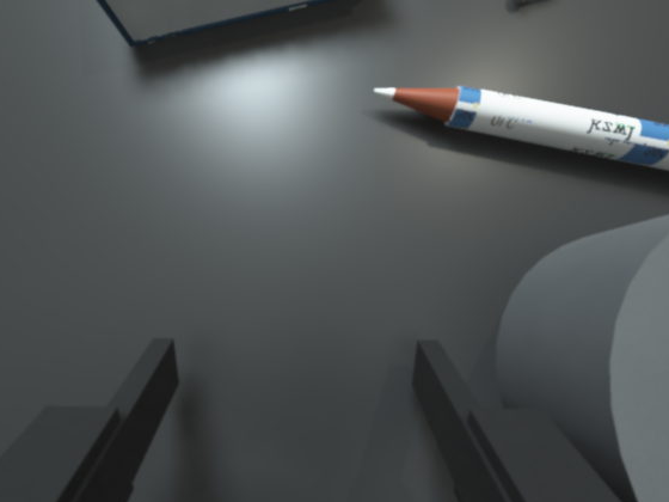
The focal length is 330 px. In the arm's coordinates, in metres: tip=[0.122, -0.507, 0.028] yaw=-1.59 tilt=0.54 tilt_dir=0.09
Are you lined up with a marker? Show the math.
Marker: at (547, 124)
Going straight down, the gripper lands at: (297, 356)
Offset right in the picture ≈ 0.092 m
Offset up in the picture ≈ 0.084 m
Picture right, in the arm's axes = (cos(yaw), sin(yaw)) = (cos(-1.59), sin(-1.59)) = (-0.019, -1.000)
Picture up, in the arm's axes = (-sin(yaw), cos(yaw)) = (1.000, -0.019)
Move = offset right × picture right + offset up × picture up = 0.092 × (-0.019, -1.000) + 0.084 × (1.000, -0.019) = (0.082, -0.094) m
Target = tip + move = (0.122, -0.507) + (0.082, -0.094) = (0.204, -0.601) m
Distance to move = √(0.082² + (-0.094)²) = 0.125 m
Lined up (within 0.02 m)? 0.125 ≥ 0.02, so no
